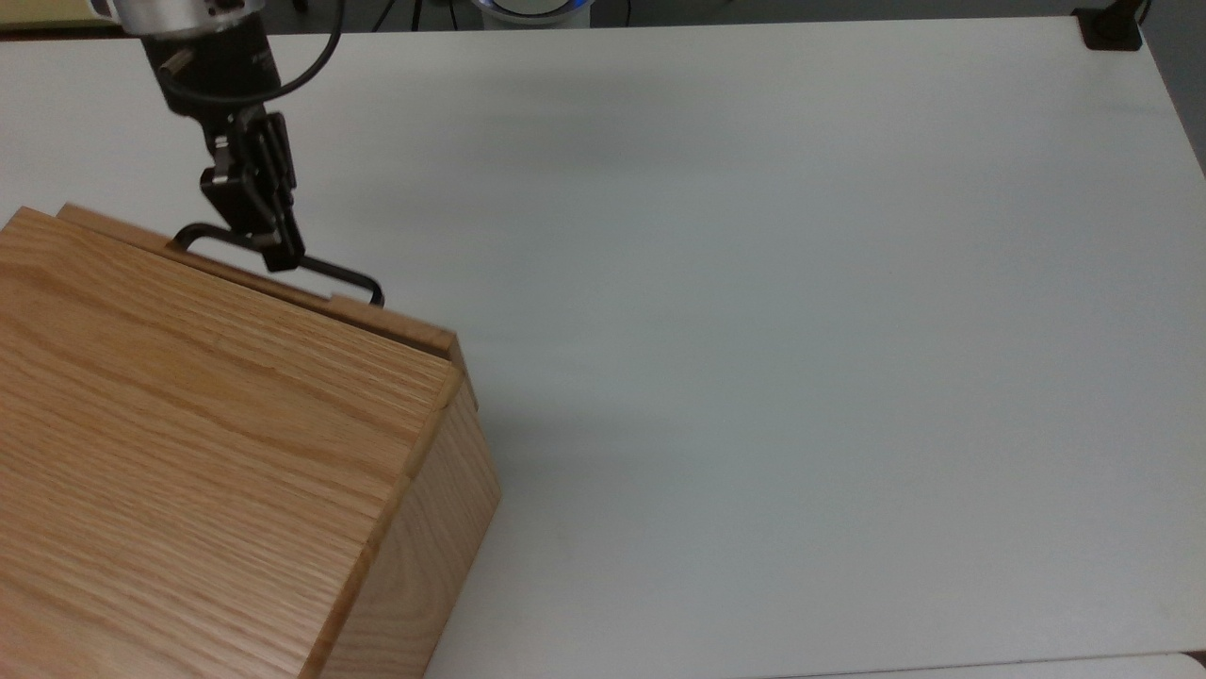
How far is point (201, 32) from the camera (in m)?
0.516
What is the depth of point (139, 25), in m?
0.502
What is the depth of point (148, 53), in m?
0.525
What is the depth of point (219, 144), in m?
0.549
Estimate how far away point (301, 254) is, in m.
0.649
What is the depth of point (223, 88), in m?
0.531
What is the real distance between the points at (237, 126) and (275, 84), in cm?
3.8
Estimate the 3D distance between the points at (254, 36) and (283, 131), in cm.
10.9
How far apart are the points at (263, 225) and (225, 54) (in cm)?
11.3
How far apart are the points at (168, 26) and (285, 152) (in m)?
0.146
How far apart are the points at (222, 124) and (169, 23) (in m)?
0.066
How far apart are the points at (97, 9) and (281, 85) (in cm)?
12.6
